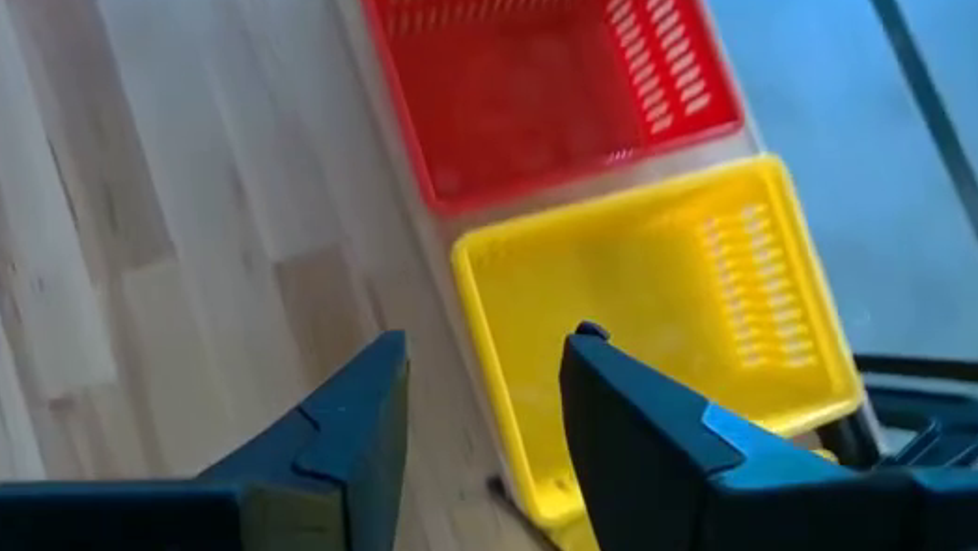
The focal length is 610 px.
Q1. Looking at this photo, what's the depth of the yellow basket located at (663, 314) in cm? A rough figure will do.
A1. 31 centimeters

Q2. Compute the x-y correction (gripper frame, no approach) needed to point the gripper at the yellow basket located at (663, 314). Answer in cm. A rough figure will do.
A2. right by 11 centimeters / down by 9 centimeters

